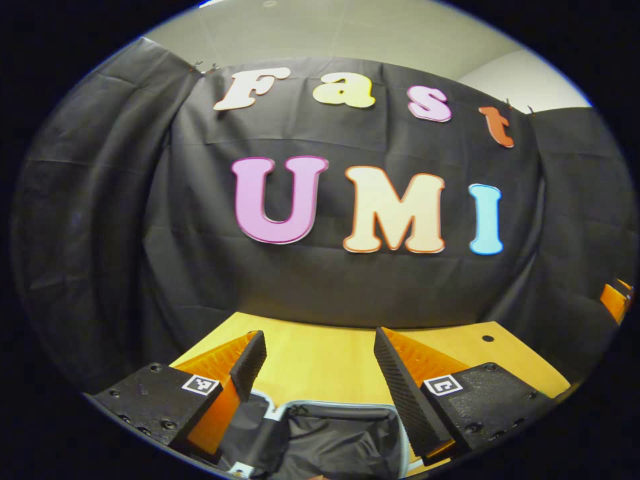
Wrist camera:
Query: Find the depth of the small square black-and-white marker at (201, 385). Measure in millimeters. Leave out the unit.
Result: 56
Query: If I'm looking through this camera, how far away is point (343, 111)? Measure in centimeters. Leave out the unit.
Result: 57
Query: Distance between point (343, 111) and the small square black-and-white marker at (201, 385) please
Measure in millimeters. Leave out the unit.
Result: 759
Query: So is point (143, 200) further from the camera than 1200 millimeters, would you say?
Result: no
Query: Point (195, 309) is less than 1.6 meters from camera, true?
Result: yes
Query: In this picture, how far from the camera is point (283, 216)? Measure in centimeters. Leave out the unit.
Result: 64
